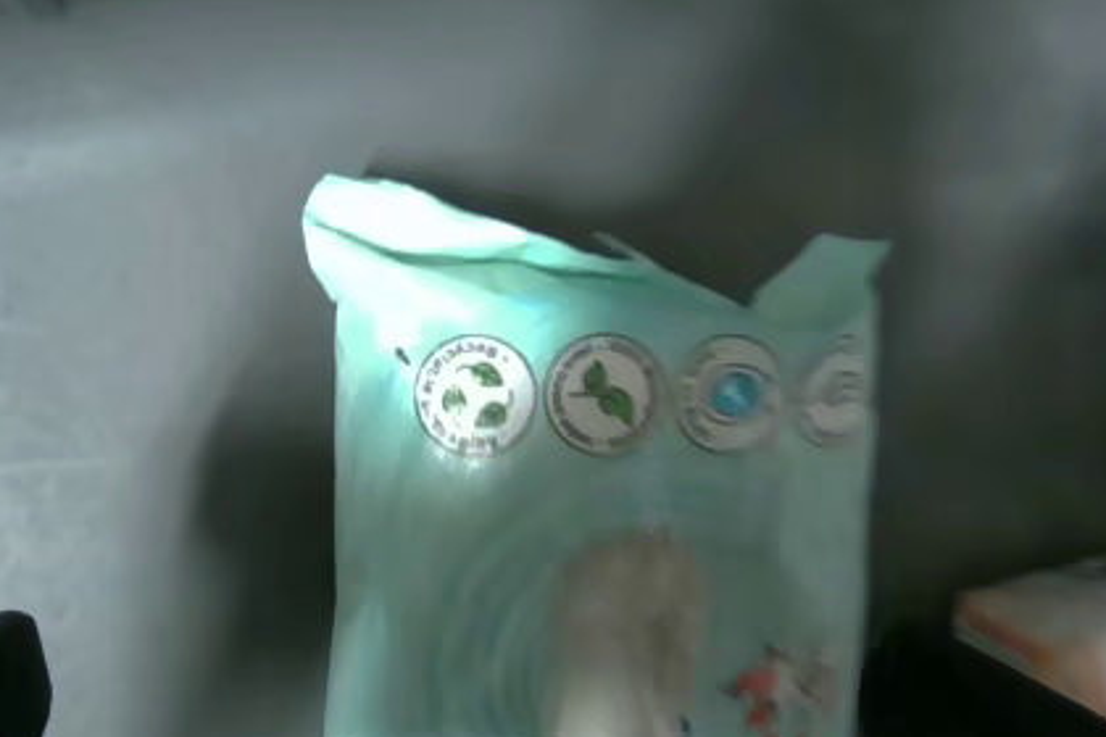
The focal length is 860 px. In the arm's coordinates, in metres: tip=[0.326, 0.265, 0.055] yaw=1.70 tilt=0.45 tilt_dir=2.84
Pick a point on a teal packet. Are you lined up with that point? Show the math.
Teal packet: at (609, 427)
Spot straight below the gripper: (425, 636)
Offset right in the image ≈ 0.021 m
Offset up in the image ≈ 0.025 m
Image right, in the arm's axes = (cos(yaw), sin(yaw)) = (cos(1.70), sin(1.70)) = (-0.129, 0.992)
Image up, in the arm's axes = (-sin(yaw), cos(yaw)) = (-0.992, -0.129)
Move = offset right · image right + offset up · image up = 0.021 · (-0.129, 0.992) + 0.025 · (-0.992, -0.129) = (-0.028, 0.018) m
Goal = tip + move = (0.326, 0.265) + (-0.028, 0.018) = (0.298, 0.283) m
Distance to move = √((-0.028)² + 0.018²) = 0.033 m
Lined up (within 0.02 m)? 0.033 ≥ 0.02, so no
